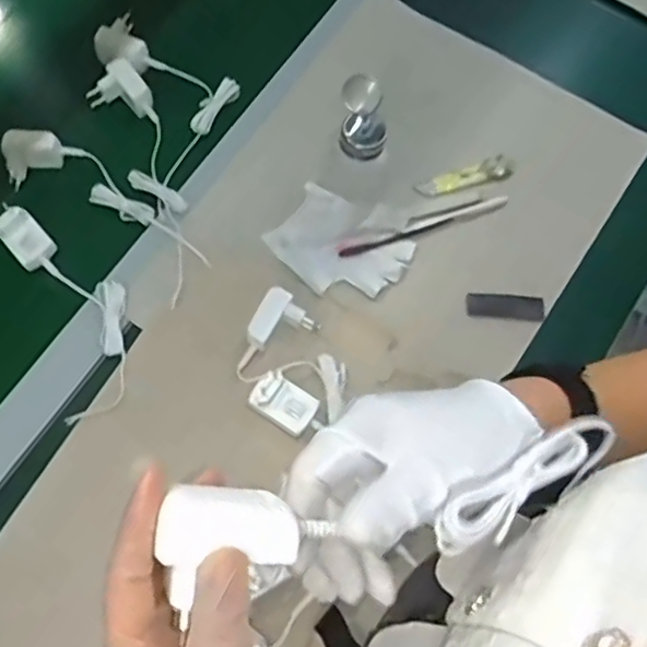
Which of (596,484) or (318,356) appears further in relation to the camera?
(318,356)

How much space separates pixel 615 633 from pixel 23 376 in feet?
1.777

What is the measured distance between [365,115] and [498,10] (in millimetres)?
454

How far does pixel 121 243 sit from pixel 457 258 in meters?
0.346

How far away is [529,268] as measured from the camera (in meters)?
0.717

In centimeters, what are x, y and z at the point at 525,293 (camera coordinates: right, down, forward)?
(20.1, -3.0, 71.0)

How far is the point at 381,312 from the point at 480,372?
112 millimetres

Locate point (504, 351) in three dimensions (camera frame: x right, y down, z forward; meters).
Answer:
(0.175, 0.028, 0.687)

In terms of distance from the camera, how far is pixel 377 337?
0.671 m

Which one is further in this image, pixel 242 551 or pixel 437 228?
pixel 437 228

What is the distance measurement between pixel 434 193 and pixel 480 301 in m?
0.125

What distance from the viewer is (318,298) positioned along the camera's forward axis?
670mm

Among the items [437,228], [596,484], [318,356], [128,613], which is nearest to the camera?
[128,613]

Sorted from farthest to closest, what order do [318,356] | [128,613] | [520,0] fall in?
[520,0] → [318,356] → [128,613]

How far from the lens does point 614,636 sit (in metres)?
0.269

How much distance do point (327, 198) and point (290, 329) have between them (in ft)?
0.433

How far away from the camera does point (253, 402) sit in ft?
2.012

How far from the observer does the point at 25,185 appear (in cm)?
68.8

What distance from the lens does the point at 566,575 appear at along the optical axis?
0.303 metres

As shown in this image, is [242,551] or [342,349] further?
[342,349]

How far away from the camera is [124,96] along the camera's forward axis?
73.3cm

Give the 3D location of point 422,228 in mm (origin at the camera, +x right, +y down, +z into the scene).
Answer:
(99, -97, 706)

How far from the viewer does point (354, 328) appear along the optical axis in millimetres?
669
